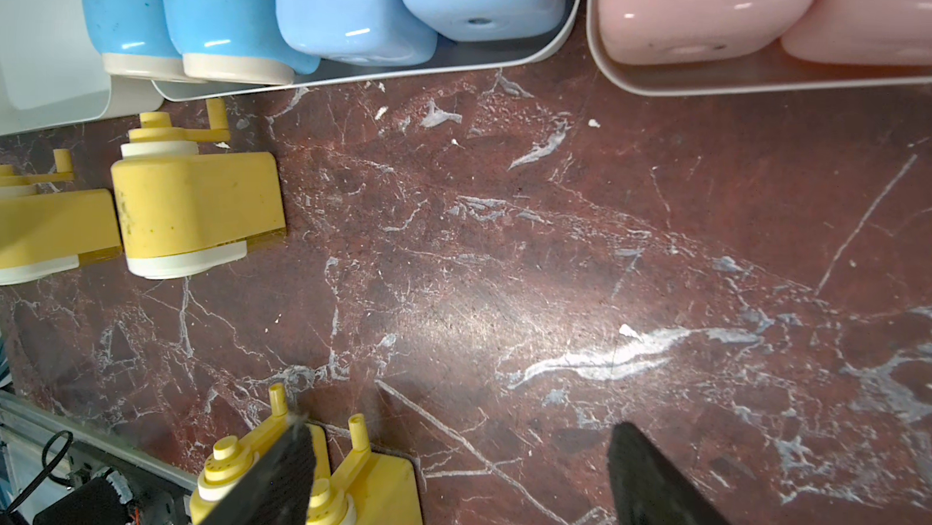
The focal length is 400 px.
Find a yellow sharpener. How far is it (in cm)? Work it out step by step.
Location: (34, 235)
Edges: (28, 175), (52, 273)
Apparent size = √((52 - 28)² + (273 - 175)²) = 101 px
True size ≈ 7.9 cm
Distance from the camera = focal length × true size / apparent size = 400 × 7.9 / 101 = 31.3 cm
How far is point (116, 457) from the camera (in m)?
0.44
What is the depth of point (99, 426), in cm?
45.3
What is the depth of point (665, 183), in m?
0.19
